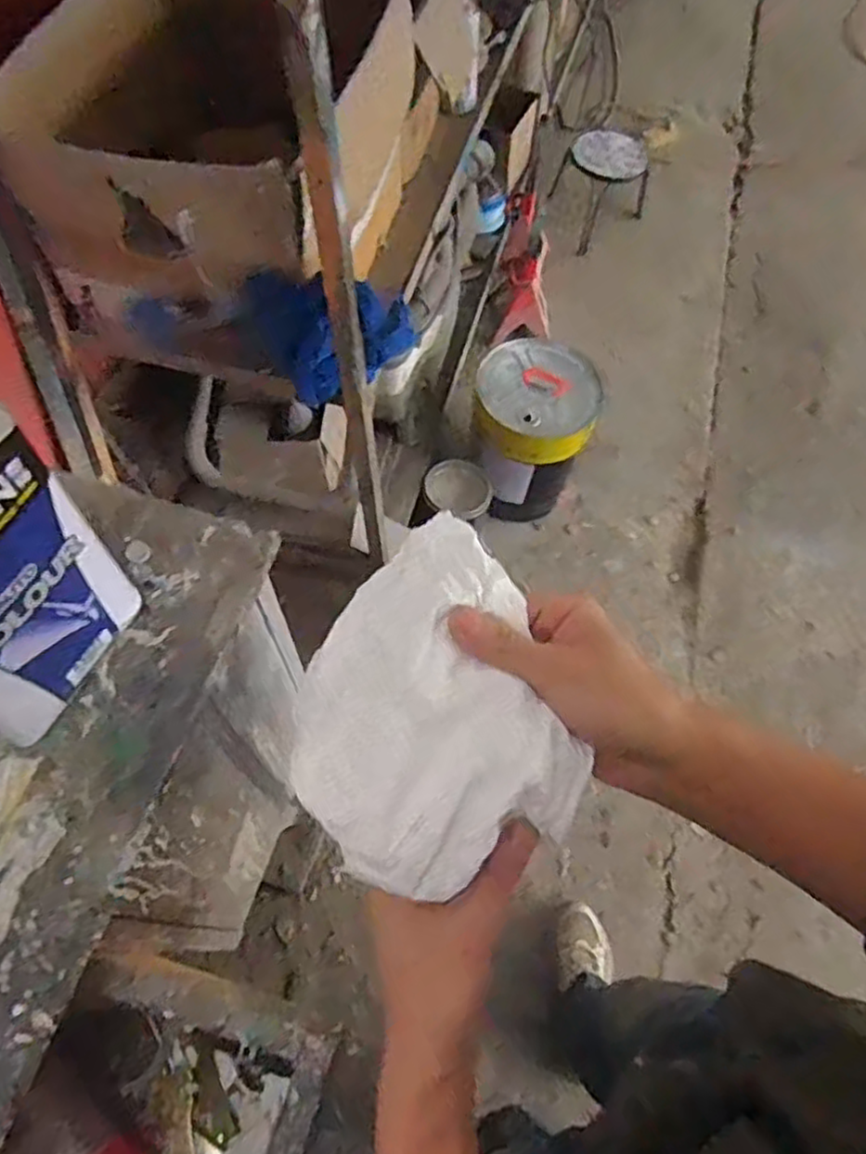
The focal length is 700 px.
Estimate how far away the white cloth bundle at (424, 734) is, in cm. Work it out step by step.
Edge pixels: (399, 549), (560, 841)
Actual size: about 16.2 cm
Apparent size = sqrt((560 - 399)^2 + (841 - 549)^2) = 333 px
Depth = focal length * actual size / apparent size = 700 * 16.2 / 333 = 34.1 cm
